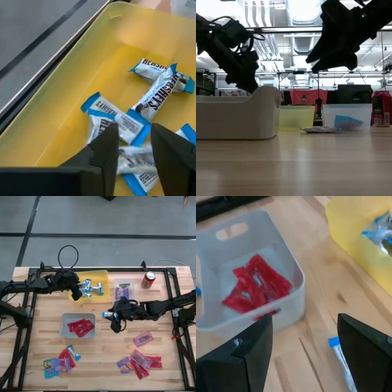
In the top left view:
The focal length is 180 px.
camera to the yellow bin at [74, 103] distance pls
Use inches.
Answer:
That's 9.7 inches.
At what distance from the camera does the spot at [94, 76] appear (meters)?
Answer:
About 0.263 meters.
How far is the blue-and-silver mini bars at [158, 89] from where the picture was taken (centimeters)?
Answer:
Looks like 20.7 centimeters.
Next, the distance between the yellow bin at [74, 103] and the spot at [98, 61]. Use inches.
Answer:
I'd say 2.9 inches.
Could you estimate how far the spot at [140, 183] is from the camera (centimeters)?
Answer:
Roughly 17.2 centimeters from the viewpoint.
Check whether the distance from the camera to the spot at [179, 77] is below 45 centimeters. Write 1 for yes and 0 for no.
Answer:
1
